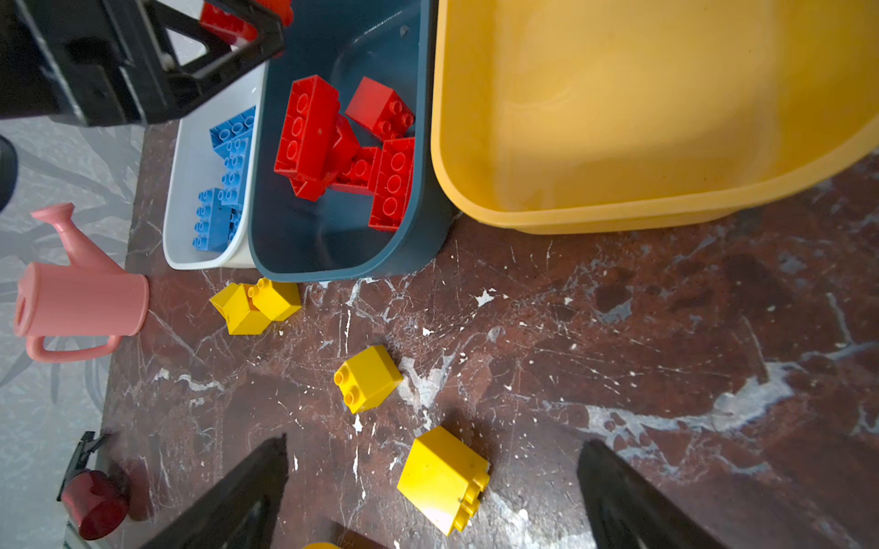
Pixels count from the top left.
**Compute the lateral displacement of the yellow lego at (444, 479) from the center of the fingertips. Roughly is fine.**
I'd say 8 mm right.

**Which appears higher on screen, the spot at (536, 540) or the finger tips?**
The finger tips are higher in the picture.

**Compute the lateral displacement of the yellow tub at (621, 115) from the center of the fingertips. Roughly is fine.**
I'd say 109 mm right.

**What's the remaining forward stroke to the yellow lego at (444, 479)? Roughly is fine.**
Around 46 mm forward.

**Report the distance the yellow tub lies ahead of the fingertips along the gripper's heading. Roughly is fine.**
Looks like 136 mm.

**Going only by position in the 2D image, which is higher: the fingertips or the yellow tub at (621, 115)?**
In the 2D image, the yellow tub at (621, 115) appears higher than the fingertips.

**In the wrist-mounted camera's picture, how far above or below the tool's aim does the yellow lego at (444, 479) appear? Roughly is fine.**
I'd say 86 mm down.

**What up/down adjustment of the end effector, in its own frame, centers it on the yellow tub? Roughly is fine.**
The yellow tub is 86 mm up.

